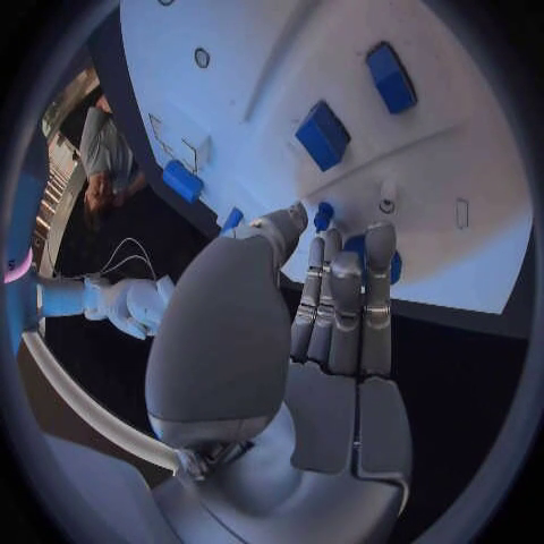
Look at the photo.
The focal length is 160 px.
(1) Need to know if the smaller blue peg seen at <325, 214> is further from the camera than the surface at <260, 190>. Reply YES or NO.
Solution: NO
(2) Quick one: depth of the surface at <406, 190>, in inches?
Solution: Looks like 2.7 in.
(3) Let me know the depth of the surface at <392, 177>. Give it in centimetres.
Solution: About 6.9 cm from the camera.
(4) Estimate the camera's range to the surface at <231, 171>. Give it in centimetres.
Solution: The camera is 15.2 cm from the surface at <231, 171>.
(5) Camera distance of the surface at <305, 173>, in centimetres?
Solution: The depth is 10.4 cm.
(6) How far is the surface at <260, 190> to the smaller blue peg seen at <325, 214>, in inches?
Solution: ~2.9 in
